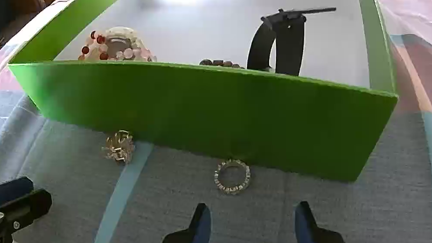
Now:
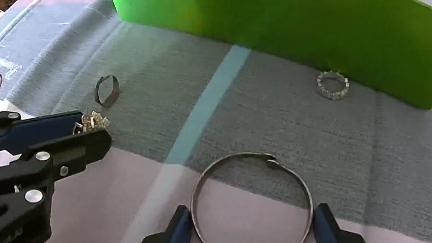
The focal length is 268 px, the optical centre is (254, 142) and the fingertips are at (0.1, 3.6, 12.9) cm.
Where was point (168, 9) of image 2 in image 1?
[75, 112]
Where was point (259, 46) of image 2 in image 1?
[160, 141]
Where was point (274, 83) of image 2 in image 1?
[172, 185]
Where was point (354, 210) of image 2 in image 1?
out of view
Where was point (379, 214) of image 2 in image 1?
out of view
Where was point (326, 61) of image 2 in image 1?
[225, 151]
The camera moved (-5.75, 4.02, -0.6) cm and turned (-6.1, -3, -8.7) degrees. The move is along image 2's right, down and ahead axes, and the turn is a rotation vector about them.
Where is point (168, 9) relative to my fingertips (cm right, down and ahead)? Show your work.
Match in image 1: (75, 112)
Lens distortion: too large to triangulate
Depth by eye ≈ 18.0 cm
Right of the camera ≈ -6.6 cm
Down from the camera ≈ -10.2 cm
Offset = (right, down, depth) - fingertips = (-6.6, -10.2, 18.0) - (0.1, 3.6, 12.9) = (-6.7, -13.8, 5.1) cm
If I closed now, would that point be between the fingertips? no
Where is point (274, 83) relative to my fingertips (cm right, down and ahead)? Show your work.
Match in image 1: (172, 185)
Lens distortion: small
With the camera's turn undone = (172, 185) rotated by (6.1, 3, 8.7) degrees = (184, 144)
Disparity in x = 184 - 274 = -90 px
Pixels from centre = 184 - 254 = -70 px
Depth = (focal length · move right - pixels from centre · move ahead) / disparity = (268 · (-5.75) - (-70) · (-0.6)) / (-90) = (-1541 - 42) / (-90) = -1583 / (-90) = 17.6 cm
Right of the camera = (x - centre x) · depth / focal length = (274 - 254) · 17.6 / 268 = 1.3 cm
Down from the camera = (y - centre y) · depth / focal length = (83 - 142) · 17.6 / 268 = -3.9 cm
Offset = (right, down, depth) - fingertips = (1.3, -3.9, 17.6) - (0.1, 3.6, 12.9) = (1.2, -7.5, 4.7) cm
If I closed now, would that point be between the fingertips? no
